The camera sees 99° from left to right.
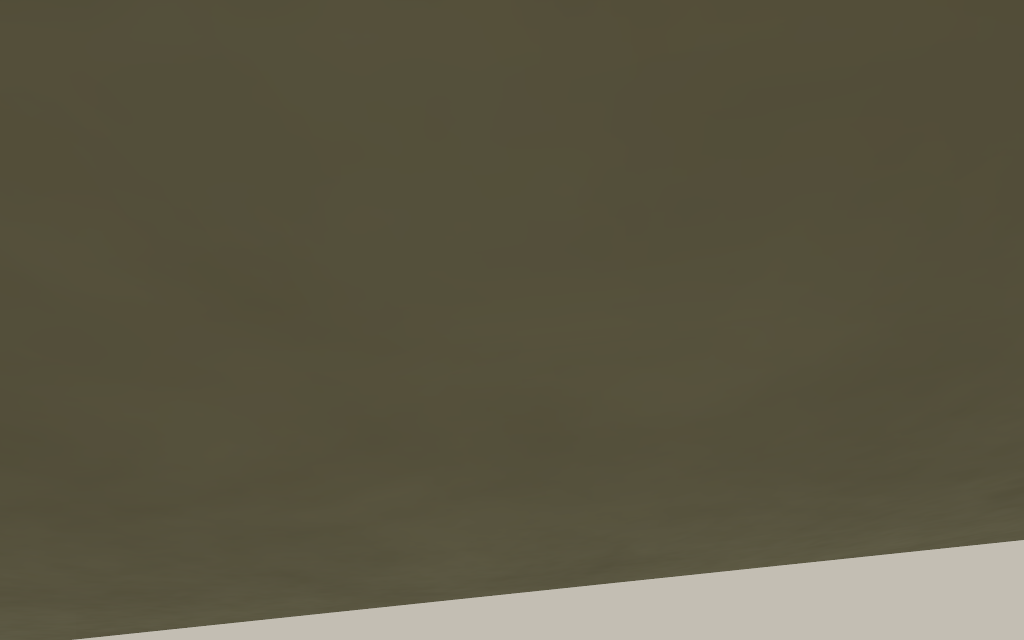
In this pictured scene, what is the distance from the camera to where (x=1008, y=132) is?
20.9 cm

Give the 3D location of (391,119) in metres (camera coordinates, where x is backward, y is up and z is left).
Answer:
(-0.182, 0.084, 0.050)

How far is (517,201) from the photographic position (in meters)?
0.22

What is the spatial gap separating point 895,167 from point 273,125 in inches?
11.60

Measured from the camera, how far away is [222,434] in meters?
0.37

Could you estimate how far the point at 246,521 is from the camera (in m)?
0.54

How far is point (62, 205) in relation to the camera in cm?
19.9

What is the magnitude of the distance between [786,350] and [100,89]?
42.6 centimetres

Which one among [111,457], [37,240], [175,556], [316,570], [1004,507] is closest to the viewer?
[37,240]

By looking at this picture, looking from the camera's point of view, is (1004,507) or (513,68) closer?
(513,68)

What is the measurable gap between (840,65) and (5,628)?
5.371 ft

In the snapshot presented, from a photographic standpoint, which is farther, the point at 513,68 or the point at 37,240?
the point at 37,240

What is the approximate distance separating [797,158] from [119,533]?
786mm

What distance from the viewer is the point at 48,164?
185 mm

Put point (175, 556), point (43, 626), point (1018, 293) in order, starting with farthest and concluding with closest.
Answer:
point (43, 626)
point (175, 556)
point (1018, 293)

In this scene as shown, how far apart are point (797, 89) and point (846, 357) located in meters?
0.26

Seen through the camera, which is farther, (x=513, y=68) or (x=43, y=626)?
(x=43, y=626)

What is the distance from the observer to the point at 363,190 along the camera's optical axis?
0.21m

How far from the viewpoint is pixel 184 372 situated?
302 mm

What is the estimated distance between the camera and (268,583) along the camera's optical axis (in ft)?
2.66

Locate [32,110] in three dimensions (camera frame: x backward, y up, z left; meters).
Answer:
(-0.168, 0.081, 0.185)

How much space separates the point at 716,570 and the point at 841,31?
1243 millimetres

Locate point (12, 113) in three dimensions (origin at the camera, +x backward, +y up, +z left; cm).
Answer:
(-16.8, 8.0, 19.3)
